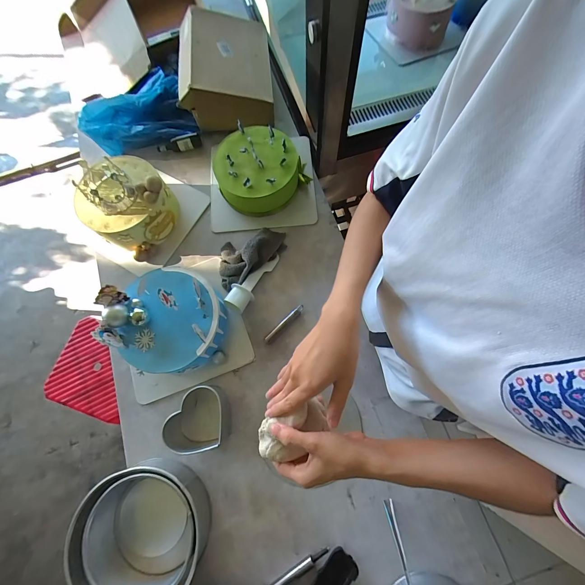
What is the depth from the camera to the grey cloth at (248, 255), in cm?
67.9
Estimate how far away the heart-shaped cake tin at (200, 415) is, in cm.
57.6
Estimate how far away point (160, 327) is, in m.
0.543
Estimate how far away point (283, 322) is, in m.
0.643
